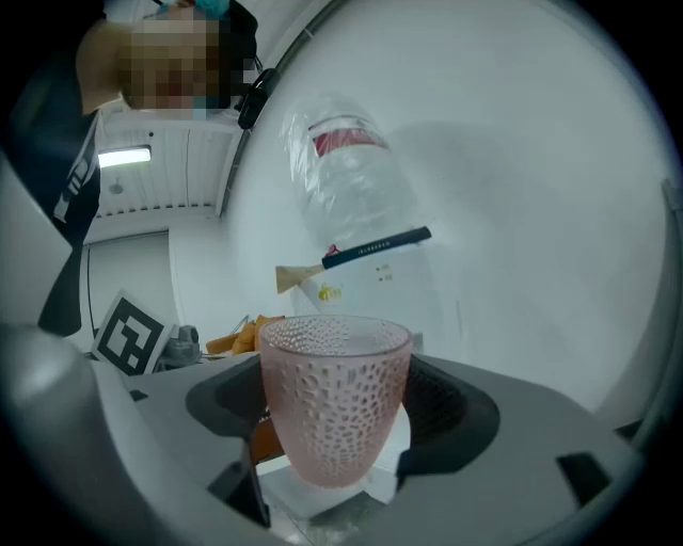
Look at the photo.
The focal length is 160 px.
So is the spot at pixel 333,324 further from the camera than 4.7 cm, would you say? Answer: yes
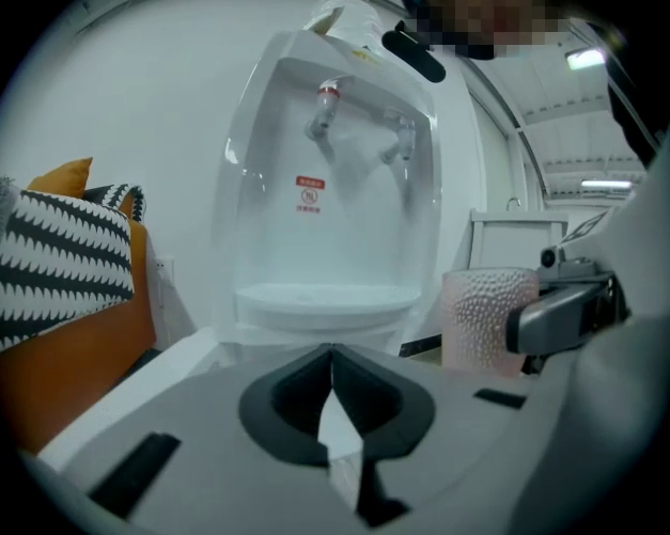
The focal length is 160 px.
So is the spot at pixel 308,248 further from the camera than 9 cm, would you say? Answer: yes
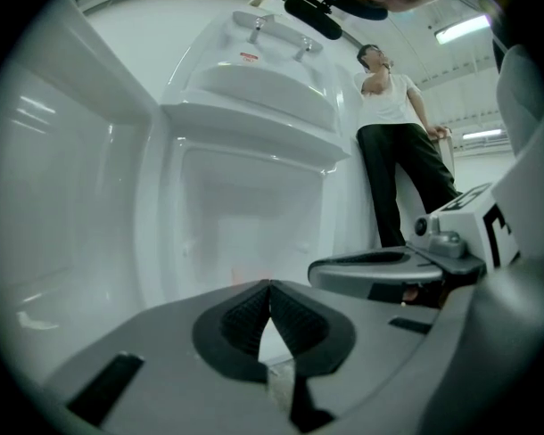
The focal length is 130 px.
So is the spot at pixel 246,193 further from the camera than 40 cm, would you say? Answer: no
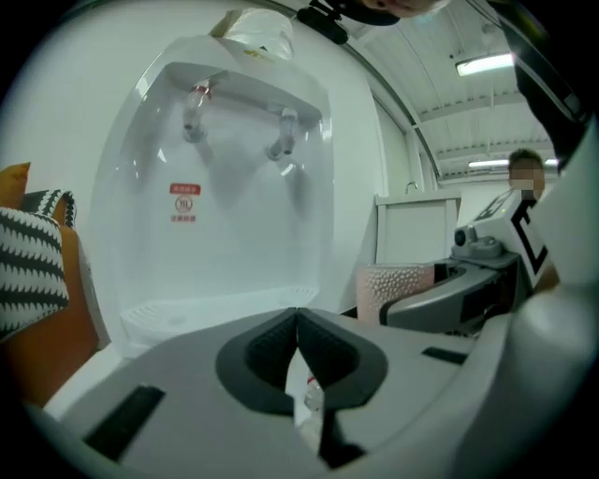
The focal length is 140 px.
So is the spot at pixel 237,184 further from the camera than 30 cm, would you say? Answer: no
